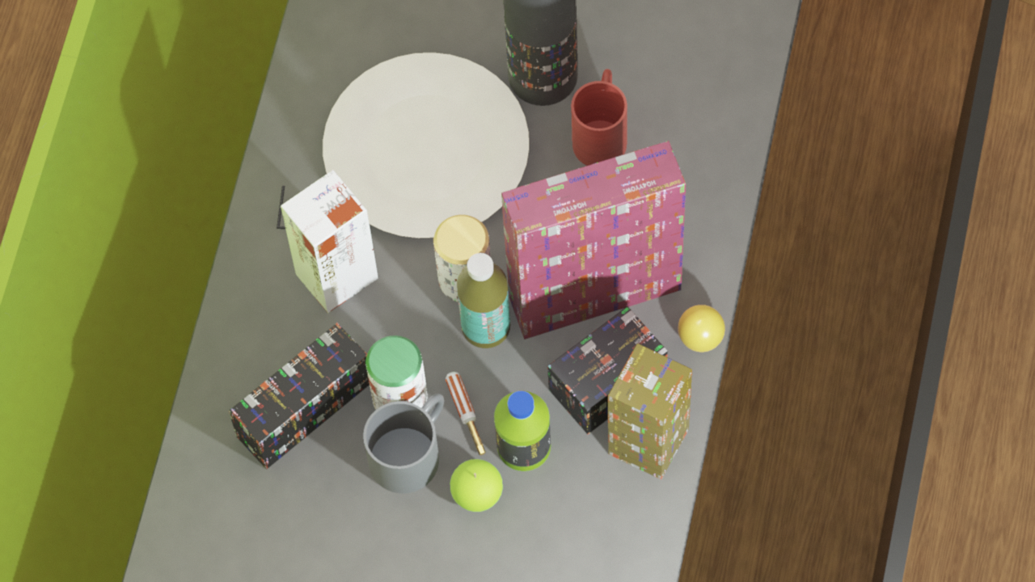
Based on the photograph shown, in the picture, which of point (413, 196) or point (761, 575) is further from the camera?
point (761, 575)

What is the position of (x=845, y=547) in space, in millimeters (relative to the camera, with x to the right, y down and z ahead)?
(470, 368, 4639)

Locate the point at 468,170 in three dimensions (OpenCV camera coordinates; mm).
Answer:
(-61, -149, 4031)

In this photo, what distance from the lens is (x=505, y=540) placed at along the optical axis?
3.837 meters

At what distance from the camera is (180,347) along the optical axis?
15.079 feet

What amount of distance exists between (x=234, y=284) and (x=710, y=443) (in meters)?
0.988

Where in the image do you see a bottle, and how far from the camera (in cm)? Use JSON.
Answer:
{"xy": [522, 431], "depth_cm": 377.6}

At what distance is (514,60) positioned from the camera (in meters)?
3.989

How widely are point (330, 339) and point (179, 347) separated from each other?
2.546 ft

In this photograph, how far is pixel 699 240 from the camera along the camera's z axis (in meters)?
3.988

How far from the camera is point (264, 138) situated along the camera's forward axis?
13.325ft

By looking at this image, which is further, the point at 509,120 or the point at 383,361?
the point at 509,120

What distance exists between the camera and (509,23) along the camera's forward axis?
3913mm

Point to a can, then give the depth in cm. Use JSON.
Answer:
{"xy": [395, 372], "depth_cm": 379.6}

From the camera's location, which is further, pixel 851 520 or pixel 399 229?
pixel 851 520

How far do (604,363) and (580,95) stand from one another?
0.350 m

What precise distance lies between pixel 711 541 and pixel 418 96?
0.926 m

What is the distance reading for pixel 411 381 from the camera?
3798 mm

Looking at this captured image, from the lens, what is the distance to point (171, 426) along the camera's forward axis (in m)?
3.908
